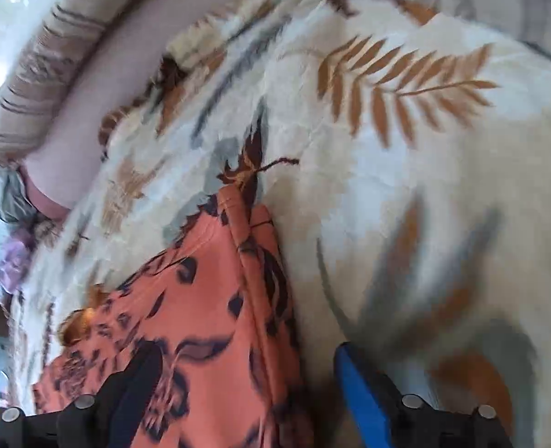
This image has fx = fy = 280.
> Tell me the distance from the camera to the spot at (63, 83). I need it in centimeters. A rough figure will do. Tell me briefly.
Roughly 32 centimeters.
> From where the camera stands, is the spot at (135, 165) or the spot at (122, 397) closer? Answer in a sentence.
I'd say the spot at (122, 397).
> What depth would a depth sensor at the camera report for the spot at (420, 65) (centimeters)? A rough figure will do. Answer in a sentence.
Its depth is about 16 centimeters.
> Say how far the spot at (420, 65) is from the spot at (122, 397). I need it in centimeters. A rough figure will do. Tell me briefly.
Somewhere around 24 centimeters.
